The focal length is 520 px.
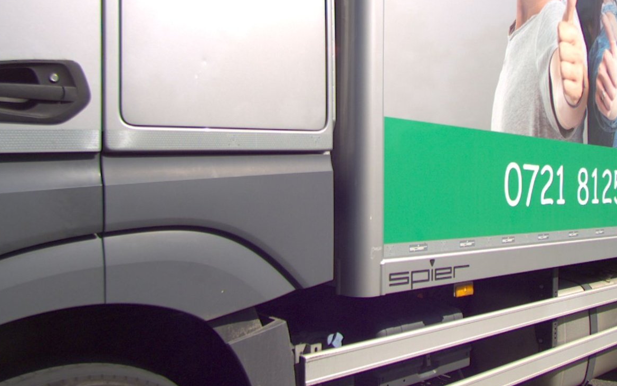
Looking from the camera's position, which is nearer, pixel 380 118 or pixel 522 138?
pixel 380 118

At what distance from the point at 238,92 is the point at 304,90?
0.29 meters

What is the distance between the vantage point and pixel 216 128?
5.83ft

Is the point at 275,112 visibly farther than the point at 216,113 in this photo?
Yes

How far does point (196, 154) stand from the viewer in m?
1.72

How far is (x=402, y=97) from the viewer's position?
76.9 inches

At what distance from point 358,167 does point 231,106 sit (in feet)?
1.73

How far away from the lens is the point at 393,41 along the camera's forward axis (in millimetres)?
2037

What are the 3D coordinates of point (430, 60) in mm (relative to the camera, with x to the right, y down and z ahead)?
(525, -545, 2220)

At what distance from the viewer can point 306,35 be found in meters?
1.59

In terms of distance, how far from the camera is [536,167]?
2.66 meters

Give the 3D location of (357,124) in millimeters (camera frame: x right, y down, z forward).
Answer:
(172, -230, 1816)

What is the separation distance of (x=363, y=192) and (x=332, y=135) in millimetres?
278

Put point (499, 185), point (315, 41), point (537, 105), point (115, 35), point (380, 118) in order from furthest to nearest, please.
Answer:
1. point (537, 105)
2. point (499, 185)
3. point (380, 118)
4. point (315, 41)
5. point (115, 35)

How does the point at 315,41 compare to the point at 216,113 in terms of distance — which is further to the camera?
the point at 216,113

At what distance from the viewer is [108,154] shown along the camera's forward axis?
150cm

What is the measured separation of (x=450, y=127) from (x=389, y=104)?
0.94 ft

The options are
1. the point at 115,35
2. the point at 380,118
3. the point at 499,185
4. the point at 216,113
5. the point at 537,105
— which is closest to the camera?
the point at 115,35

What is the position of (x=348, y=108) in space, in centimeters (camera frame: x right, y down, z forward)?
(16, -33, 211)

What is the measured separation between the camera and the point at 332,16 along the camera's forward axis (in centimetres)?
165

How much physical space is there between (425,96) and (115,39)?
42.3 inches

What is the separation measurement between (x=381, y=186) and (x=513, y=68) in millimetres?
1042

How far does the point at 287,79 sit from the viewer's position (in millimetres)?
1590
